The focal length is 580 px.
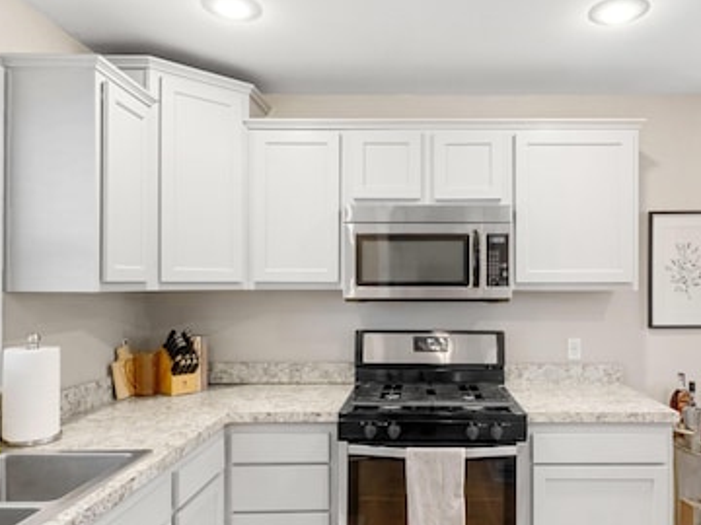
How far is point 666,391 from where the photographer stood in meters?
2.78

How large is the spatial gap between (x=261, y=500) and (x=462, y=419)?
2.87ft

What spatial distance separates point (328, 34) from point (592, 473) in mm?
2072

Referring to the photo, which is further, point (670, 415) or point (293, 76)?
point (293, 76)

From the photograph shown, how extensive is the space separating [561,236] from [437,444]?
1146 mm

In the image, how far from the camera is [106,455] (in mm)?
1828

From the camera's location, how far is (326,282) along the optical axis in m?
2.79

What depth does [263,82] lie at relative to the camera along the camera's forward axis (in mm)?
2991

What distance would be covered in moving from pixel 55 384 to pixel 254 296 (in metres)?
1.19

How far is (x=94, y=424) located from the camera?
2.25 m

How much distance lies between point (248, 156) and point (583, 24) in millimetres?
1587

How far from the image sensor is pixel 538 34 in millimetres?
2259

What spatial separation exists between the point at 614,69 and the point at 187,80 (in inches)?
75.4

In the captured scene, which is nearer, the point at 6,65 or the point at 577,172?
the point at 6,65

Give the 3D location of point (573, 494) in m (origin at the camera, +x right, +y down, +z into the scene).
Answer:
(0.91, 0.94, 2.19)

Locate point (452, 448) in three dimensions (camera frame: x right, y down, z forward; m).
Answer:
(0.41, 0.73, 2.20)

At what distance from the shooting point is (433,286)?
2644mm

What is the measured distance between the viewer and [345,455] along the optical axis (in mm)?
2303

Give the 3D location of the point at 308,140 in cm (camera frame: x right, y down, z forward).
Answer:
(-18, -57, 281)

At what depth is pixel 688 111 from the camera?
284cm

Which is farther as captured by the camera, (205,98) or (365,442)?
(205,98)
